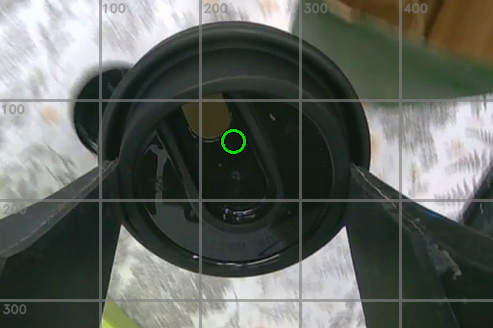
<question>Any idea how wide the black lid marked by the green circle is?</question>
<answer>A gripper closing on the black lid marked by the green circle needs an opening of about 0.080 m.</answer>
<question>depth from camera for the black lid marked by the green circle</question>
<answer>The camera is separated from the black lid marked by the green circle by 0.144 m.</answer>
